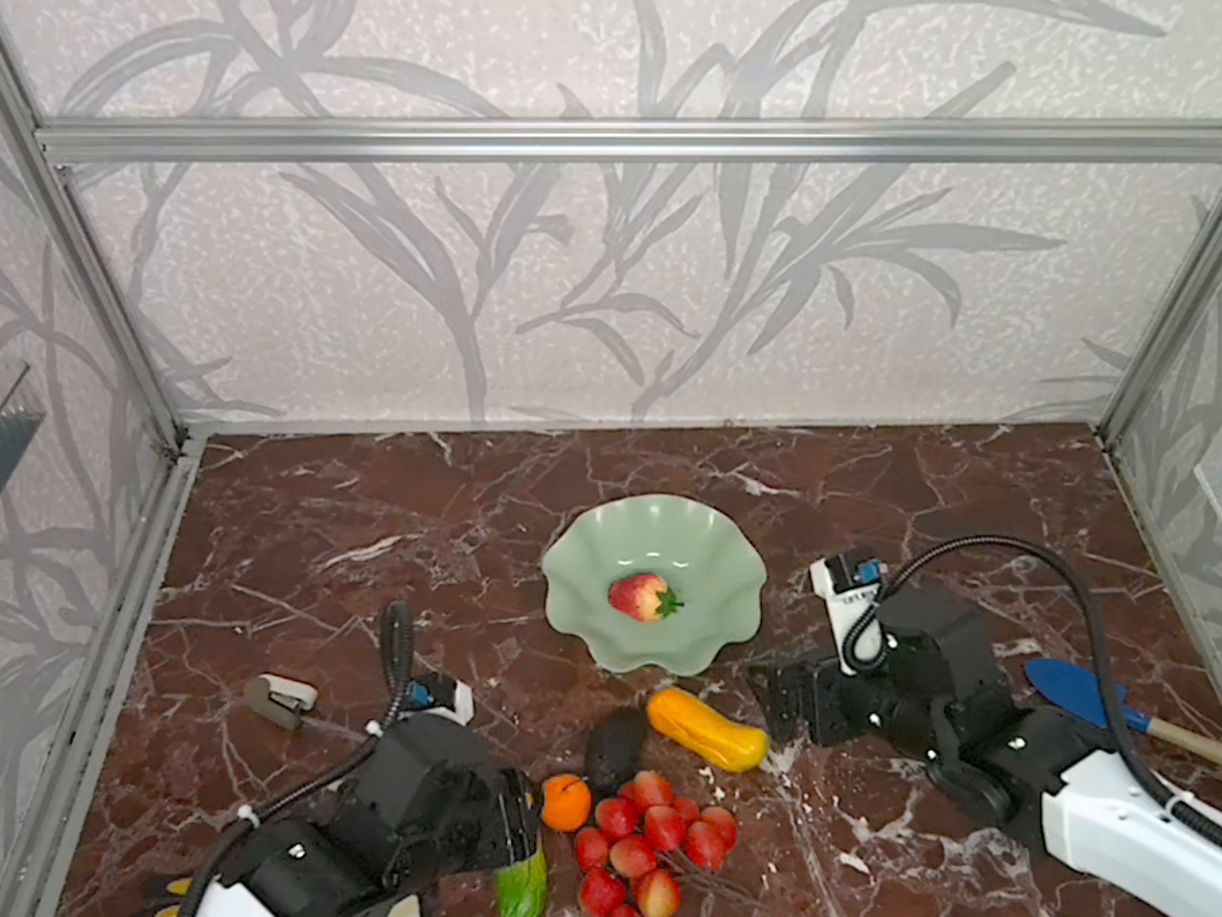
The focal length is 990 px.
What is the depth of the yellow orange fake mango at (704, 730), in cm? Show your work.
Opposite edges: (646, 704), (763, 757)
Actual size ≈ 11.9 cm
Size in the image = sqrt((763 - 646)^2 + (757 - 704)^2) = 128 px
Distance from the camera = focal length * actual size / size in the image = 990 * 11.9 / 128 = 92.0 cm
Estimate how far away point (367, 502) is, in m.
1.170
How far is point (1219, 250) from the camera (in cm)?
104.9
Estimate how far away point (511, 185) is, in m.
1.028
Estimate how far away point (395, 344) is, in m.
1.186
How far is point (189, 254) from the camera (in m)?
1.078
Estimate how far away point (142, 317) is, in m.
1.134
